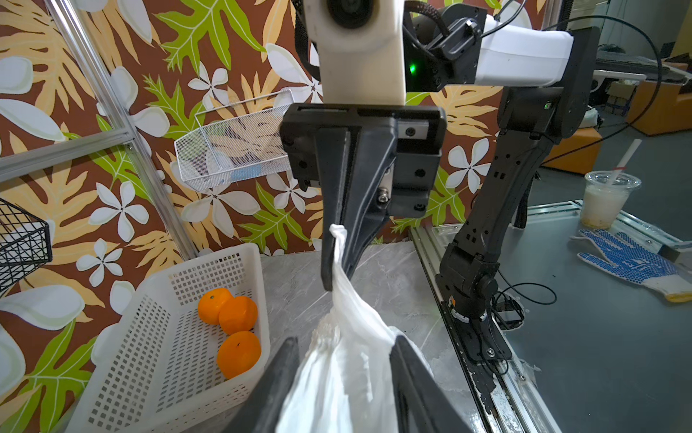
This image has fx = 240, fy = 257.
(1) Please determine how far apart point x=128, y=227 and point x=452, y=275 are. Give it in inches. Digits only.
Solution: 30.7
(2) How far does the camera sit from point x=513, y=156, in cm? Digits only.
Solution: 36.3
